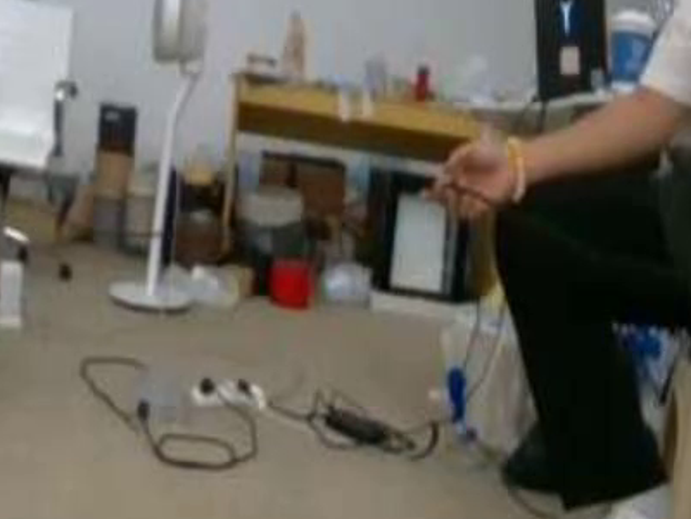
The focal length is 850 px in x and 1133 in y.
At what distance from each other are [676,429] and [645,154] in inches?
12.86

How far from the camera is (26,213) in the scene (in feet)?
13.378

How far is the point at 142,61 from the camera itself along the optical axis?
4716mm

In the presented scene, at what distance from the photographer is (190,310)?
330.2 centimetres

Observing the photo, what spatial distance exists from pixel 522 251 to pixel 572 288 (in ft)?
0.289

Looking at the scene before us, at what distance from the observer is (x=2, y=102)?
3485 millimetres

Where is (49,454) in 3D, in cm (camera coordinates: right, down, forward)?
(-65.8, 32.1, 183.3)

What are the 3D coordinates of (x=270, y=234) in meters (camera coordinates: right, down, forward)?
(-0.366, -0.101, 4.049)

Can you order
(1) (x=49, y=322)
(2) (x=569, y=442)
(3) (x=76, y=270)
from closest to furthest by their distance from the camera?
(2) (x=569, y=442) < (1) (x=49, y=322) < (3) (x=76, y=270)

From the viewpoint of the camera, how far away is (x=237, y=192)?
4225 millimetres

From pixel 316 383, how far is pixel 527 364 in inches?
53.46

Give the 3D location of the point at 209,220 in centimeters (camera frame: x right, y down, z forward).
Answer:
(-64.3, -14.7, 393.8)

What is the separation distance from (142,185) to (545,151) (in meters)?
3.313

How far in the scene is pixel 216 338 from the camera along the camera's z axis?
2.976m

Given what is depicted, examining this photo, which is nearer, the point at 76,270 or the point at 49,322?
the point at 49,322

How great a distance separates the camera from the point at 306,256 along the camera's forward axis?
416.1cm

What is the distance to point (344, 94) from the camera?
4.079 meters

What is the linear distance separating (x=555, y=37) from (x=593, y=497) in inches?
51.00

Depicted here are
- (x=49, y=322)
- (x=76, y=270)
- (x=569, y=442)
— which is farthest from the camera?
(x=76, y=270)

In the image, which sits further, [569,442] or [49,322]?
[49,322]

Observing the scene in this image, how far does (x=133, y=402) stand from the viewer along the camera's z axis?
2236 millimetres

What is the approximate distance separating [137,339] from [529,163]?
70.25 inches
